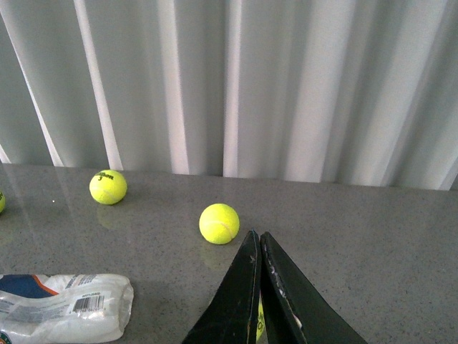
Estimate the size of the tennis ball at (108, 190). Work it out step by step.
Actual span: about 6.7 cm
Endpoints: (108, 170), (108, 204)
Span in the image = 204 - 170 = 34 px
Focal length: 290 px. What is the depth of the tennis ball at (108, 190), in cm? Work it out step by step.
Depth = focal length * actual span / span in the image = 290 * 6.7 / 34 = 57.1 cm
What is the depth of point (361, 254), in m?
0.482
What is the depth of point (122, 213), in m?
0.554
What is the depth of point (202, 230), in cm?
47.4
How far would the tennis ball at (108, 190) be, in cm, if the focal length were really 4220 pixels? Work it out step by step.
Depth = focal length * actual span / span in the image = 4220 * 6.7 / 34 = 831.6 cm
